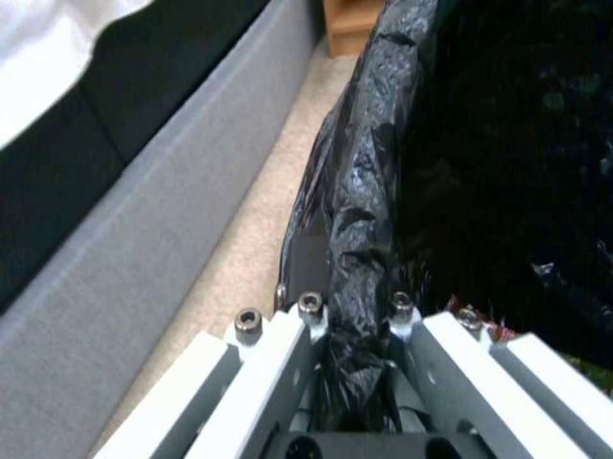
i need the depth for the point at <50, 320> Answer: 36cm
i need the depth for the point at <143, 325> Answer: 47cm
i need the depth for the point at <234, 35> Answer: 68cm
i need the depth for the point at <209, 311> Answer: 52cm
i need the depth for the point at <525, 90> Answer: 18cm
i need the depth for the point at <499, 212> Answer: 22cm
